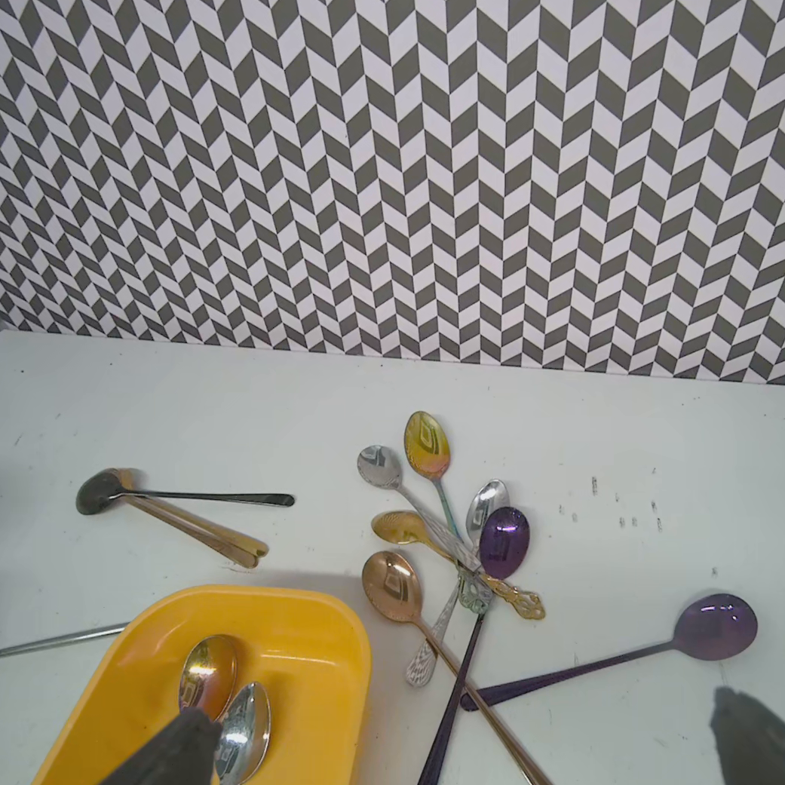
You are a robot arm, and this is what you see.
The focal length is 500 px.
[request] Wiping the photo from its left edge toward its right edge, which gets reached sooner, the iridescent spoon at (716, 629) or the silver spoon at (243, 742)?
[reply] the silver spoon
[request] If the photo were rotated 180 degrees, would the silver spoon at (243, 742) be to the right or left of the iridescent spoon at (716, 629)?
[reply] right
